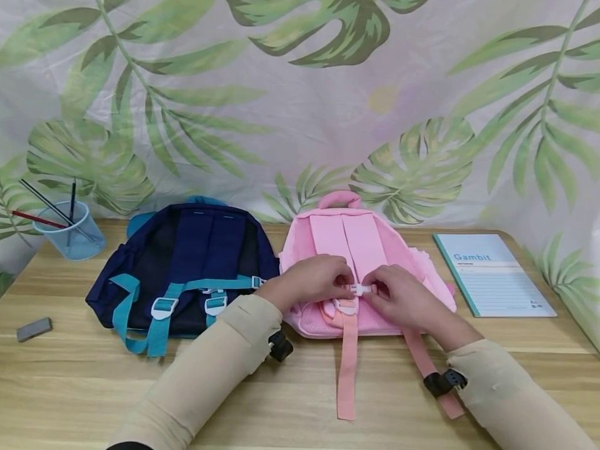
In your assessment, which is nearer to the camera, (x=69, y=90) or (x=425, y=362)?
(x=69, y=90)

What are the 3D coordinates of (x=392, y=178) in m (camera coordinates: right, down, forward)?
(0.192, -0.108, 0.645)

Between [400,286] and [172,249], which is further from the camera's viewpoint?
[172,249]

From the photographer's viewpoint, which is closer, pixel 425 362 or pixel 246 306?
pixel 246 306

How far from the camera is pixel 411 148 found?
0.600 meters

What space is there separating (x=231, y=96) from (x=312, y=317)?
1.348 feet

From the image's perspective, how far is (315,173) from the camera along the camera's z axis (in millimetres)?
628

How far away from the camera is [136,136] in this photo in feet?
1.590

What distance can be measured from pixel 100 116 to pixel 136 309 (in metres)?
0.334

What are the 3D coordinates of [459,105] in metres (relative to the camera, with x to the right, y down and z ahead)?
(0.266, -0.221, 0.526)

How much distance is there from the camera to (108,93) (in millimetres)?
431

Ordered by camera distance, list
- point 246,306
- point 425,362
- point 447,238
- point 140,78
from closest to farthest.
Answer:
point 246,306, point 140,78, point 425,362, point 447,238

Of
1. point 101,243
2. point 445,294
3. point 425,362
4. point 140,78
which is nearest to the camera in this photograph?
point 140,78

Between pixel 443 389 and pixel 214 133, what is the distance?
1.869 ft

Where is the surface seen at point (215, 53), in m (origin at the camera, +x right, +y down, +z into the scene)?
(-0.121, -0.275, 0.431)

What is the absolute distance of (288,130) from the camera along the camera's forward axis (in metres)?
0.543

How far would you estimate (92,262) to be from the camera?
579 millimetres

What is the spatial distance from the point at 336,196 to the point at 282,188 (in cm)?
11.9

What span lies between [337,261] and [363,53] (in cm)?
34.3

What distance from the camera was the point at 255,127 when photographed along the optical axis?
0.535m

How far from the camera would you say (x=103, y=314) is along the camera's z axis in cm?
44.8

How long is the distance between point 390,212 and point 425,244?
10.7 cm

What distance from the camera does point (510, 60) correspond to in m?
0.471
